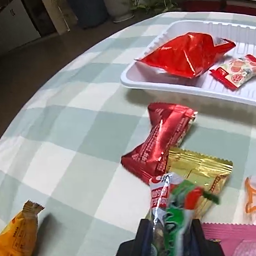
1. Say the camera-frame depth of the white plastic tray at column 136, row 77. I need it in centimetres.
22.8 centimetres
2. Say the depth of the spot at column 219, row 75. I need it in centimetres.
21.8 centimetres
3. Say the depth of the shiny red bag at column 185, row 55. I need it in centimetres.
20.1 centimetres
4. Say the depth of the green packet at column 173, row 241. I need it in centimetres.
9.2 centimetres
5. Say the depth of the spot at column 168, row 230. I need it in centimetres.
9.7 centimetres
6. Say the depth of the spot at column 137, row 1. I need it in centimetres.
179.5 centimetres
